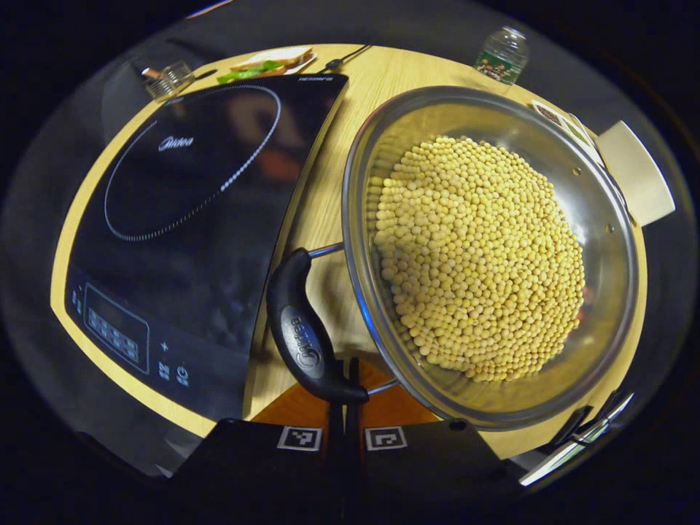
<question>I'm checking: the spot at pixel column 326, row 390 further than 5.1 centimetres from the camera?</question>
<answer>Yes.</answer>
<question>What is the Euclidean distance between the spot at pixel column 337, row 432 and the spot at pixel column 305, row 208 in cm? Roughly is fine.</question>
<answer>16 centimetres.</answer>
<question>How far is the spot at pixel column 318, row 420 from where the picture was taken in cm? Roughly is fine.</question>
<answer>8 centimetres.</answer>
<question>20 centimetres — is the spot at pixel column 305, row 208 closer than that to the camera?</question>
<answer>Yes.</answer>
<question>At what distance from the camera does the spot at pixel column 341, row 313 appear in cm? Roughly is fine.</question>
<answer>16 centimetres.</answer>
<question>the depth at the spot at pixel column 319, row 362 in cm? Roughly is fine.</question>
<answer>9 centimetres.</answer>
